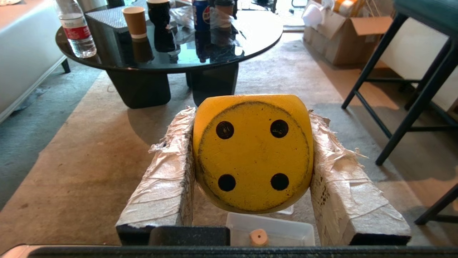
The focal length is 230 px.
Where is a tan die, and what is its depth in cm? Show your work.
Pixel: (258, 237)
Edges: (250, 240), (267, 235)
Size in pixels = √((267 - 250)² + (240 - 235)²) = 18 px
True size ≈ 5.5 cm
Distance = focal length · true size / size in pixels = 230 · 5.5 / 18 = 70.3 cm
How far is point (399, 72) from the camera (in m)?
1.456
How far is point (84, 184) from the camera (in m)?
0.907
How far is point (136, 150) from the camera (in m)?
1.040
